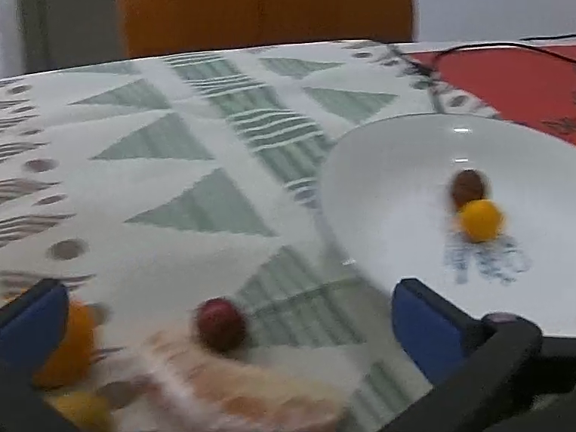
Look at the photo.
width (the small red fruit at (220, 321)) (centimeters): 2.1
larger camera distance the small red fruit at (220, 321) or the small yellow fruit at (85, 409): small red fruit
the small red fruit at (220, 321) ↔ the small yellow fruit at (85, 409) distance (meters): 0.068
